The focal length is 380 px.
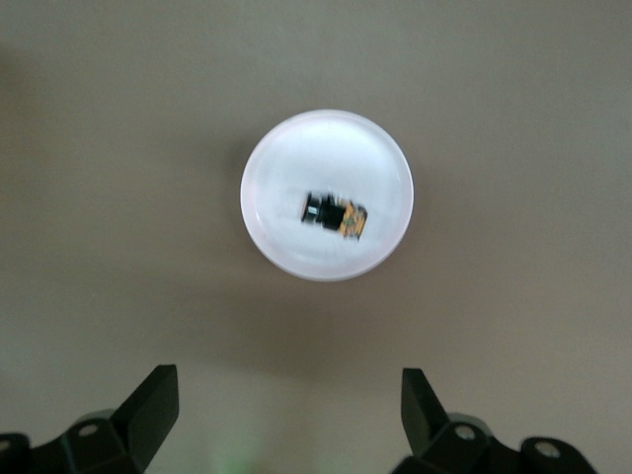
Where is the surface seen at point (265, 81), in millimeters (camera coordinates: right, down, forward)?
(-54, -158, 383)

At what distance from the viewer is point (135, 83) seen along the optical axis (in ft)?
1.259

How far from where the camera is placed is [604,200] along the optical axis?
0.422m

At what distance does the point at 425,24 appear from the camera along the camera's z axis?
365 millimetres

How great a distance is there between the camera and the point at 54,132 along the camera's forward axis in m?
0.400

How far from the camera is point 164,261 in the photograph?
1.476 feet

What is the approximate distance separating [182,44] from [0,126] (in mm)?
215

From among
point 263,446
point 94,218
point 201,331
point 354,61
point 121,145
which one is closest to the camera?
point 354,61

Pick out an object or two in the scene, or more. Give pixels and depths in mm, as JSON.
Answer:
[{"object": "plate", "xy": [286, 164], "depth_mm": 406}, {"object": "switch", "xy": [336, 214], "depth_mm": 400}]

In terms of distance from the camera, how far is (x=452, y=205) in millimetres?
426

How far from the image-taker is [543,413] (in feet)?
1.709

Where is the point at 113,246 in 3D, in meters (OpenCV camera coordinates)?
(-0.240, 0.009, 0.444)

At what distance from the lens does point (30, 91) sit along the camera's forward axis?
15.22 inches

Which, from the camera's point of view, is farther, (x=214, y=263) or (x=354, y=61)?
(x=214, y=263)

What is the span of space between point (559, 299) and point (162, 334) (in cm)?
49.6

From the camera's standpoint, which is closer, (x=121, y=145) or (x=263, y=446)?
(x=121, y=145)

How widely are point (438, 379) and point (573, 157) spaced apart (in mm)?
312

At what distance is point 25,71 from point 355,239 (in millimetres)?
380
